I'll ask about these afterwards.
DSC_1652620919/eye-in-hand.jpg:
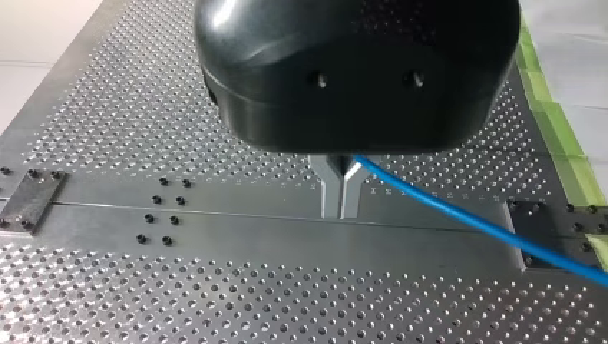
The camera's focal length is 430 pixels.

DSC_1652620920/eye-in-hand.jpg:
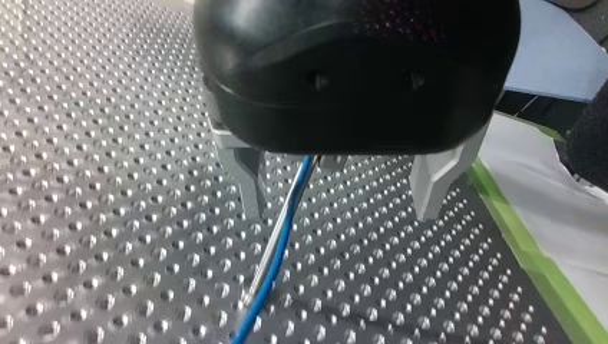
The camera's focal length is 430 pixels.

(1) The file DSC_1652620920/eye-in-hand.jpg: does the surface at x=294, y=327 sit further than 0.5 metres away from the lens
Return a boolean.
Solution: false
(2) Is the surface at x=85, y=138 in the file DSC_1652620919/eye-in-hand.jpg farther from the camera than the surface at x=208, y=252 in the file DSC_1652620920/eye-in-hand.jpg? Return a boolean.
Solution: true
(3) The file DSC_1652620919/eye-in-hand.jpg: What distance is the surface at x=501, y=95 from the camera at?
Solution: approximately 0.711 metres
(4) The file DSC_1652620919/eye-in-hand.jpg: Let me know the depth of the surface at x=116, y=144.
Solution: approximately 0.621 metres
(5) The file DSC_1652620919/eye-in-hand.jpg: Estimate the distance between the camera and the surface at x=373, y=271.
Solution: approximately 0.496 metres
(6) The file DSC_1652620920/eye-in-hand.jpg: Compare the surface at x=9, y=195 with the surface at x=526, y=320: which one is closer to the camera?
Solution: the surface at x=9, y=195
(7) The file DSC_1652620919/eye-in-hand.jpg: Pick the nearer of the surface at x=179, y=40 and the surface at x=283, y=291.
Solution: the surface at x=283, y=291
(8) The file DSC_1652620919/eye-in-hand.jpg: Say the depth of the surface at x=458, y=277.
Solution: approximately 0.494 metres
